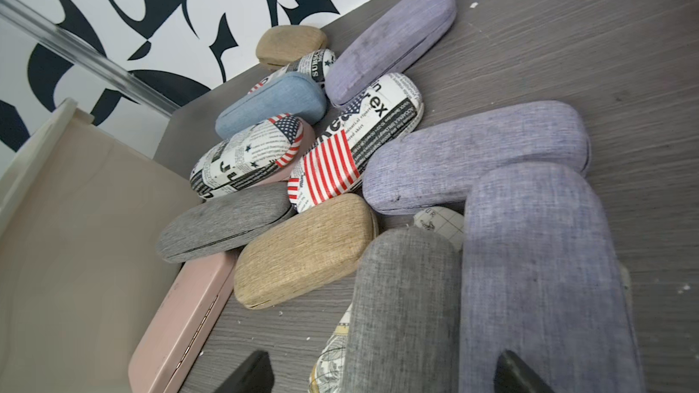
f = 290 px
The lateral move that lines the hand up with the dark-grey fabric-covered oblong case at [401, 331] is 0.6 cm to the right.
The lateral move that lines the hand up with the lilac fabric-covered case at [547, 295] is 6.4 cm to the right.
The along-axis distance from the fingertips to the dark-grey fabric-covered oblong case at [401, 331] works out to 3.5 cm.
Measured along the approach axis, the fingertips are short of the lilac fabric-covered case at [547, 295] by 2.5 cm.
In the tool frame, the up-or-down offset from the tool line to the lilac fabric-covered case at [547, 295] is 0.4 cm up.
